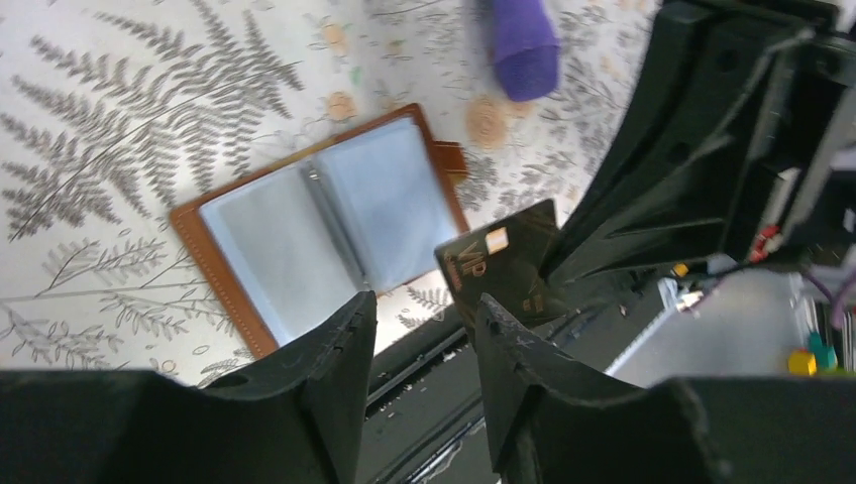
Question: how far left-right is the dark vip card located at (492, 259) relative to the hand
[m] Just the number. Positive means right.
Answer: +0.028

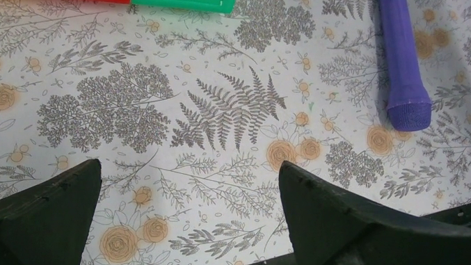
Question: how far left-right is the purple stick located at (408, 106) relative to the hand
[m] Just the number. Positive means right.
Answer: +0.273

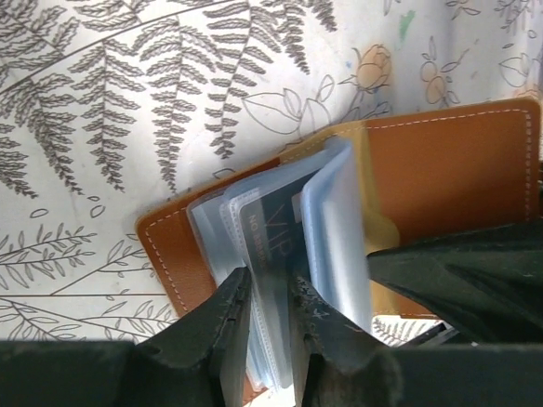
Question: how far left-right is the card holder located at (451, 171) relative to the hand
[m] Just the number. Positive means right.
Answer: +0.069

